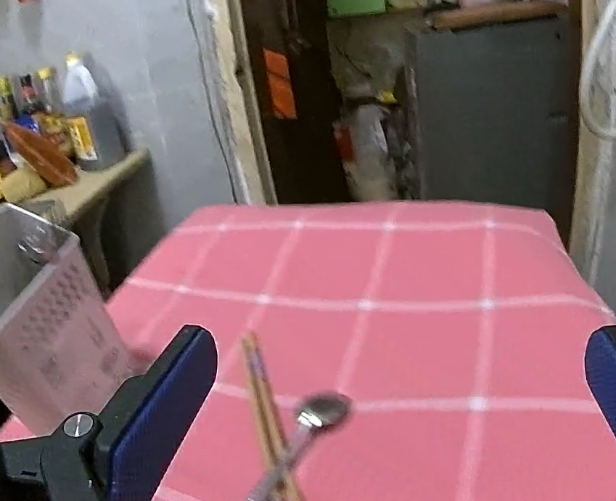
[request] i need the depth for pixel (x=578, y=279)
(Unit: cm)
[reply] 34.1 centimeters
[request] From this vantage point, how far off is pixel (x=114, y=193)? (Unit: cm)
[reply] 102.3 centimeters
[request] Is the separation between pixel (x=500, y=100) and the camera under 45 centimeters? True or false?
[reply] false
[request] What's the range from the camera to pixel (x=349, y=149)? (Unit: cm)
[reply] 175.9 centimeters
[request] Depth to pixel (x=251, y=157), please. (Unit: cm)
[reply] 91.5 centimeters
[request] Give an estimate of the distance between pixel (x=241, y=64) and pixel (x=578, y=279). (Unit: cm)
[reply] 73.5 centimeters
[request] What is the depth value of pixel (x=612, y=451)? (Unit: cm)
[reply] 20.3 centimeters
